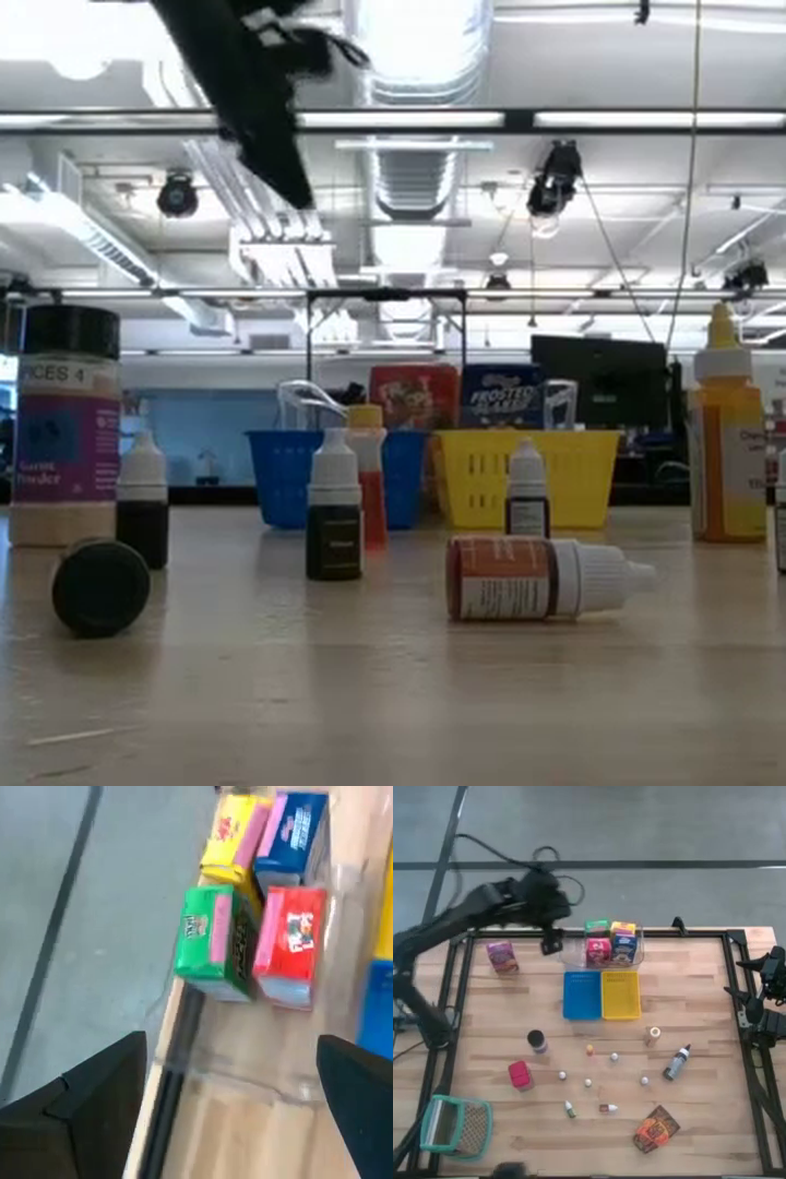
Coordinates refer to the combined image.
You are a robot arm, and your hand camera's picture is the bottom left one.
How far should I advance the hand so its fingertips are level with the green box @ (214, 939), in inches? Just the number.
6.6
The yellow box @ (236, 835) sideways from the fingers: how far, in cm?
right 1.7
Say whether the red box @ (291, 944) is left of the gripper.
no
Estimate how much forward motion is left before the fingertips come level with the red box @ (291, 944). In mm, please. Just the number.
145
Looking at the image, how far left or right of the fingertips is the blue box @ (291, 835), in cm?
right 5.6
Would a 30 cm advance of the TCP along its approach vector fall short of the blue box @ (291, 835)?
no
